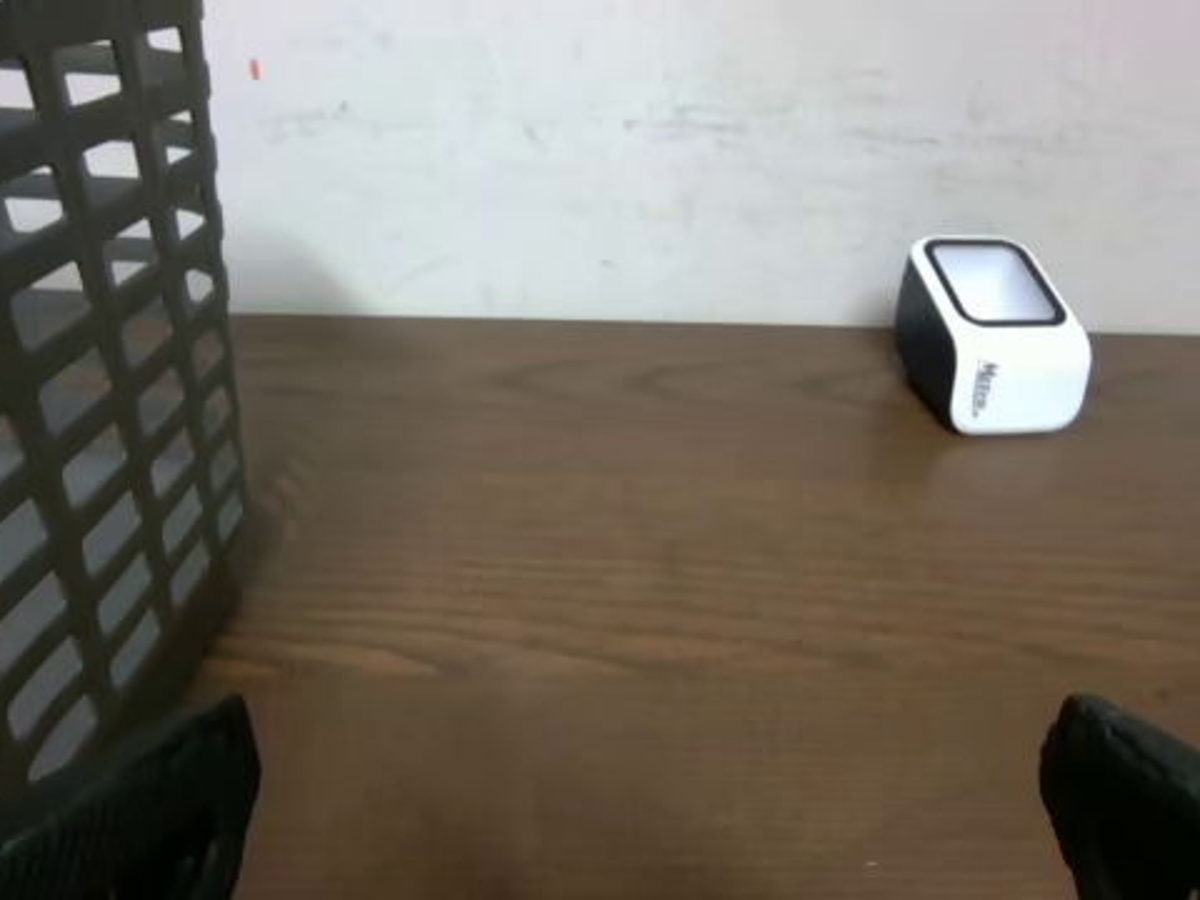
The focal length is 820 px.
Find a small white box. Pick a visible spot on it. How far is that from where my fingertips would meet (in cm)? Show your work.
Where the fingertips would meet: at (639, 739), depth ~ 9.5 cm
Small white box: at (996, 348), depth ~ 46.1 cm
Forward = object depth - fingertip depth = 46.1 - 9.5 = 36.6 cm
Right of the fingertips ~ 19.9 cm
Down from the fingertips ~ -9.3 cm
Total distance = sqrt(forward**2 + right**2 + down**2) = sqrt(36.6**2 + 19.9**2 + (-9.3)**2) = 42.7 cm
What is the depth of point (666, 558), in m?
0.38
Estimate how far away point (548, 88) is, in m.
0.52
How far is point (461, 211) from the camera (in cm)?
56.0
